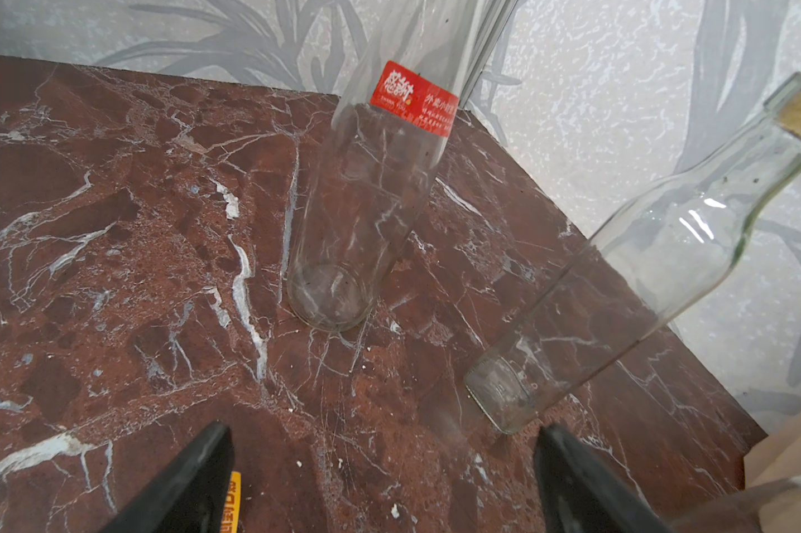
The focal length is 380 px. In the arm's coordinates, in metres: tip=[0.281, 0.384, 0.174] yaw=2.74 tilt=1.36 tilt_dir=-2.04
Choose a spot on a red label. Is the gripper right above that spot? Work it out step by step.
Red label: pixel (403, 94)
Where the gripper would land: below the picture
Offset right in the picture ≈ -0.001 m
Offset up in the picture ≈ 0.135 m
Picture right, in the arm's axes = (cos(yaw), sin(yaw)) = (cos(2.74), sin(2.74)) = (-0.920, 0.391)
Picture up, in the arm's axes = (-sin(yaw), cos(yaw)) = (-0.391, -0.920)
Move = offset right × picture right + offset up × picture up = -0.001 × (-0.920, 0.391) + 0.135 × (-0.391, -0.920) = (-0.052, -0.125) m
Target = tip + move = (0.281, 0.384) + (-0.052, -0.125) = (0.229, 0.259) m
Length of the move = √((-0.052)² + (-0.125)²) = 0.135 m
Lined up (within 0.02 m)? 0.135 ≥ 0.02, so no
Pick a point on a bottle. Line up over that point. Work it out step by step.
Bottle: pixel (668, 245)
Where the gripper would land: below the picture
Offset right in the picture ≈ 0.141 m
Offset up in the picture ≈ 0.097 m
Picture right, in the arm's axes = (cos(yaw), sin(yaw)) = (cos(2.74), sin(2.74)) = (-0.920, 0.391)
Picture up, in the arm's axes = (-sin(yaw), cos(yaw)) = (-0.391, -0.920)
Move = offset right × picture right + offset up × picture up = 0.141 × (-0.920, 0.391) + 0.097 × (-0.391, -0.920) = (-0.168, -0.034) m
Target = tip + move = (0.281, 0.384) + (-0.168, -0.034) = (0.113, 0.350) m
Length of the move = √((-0.168)² + (-0.034)²) = 0.171 m
Lined up already (within 0.02 m)? 0.171 ≥ 0.02, so no
